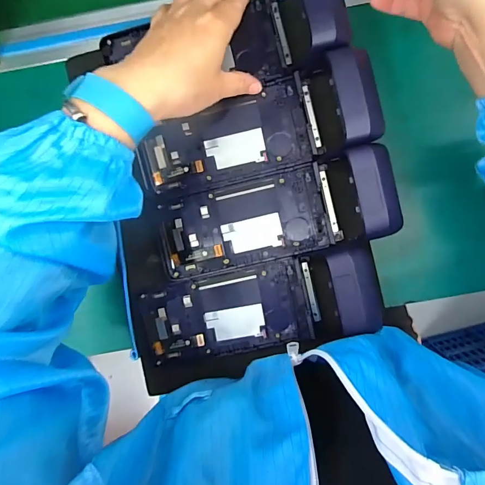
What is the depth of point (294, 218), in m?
0.308
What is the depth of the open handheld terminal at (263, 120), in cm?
32.8
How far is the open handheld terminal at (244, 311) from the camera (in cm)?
34.0
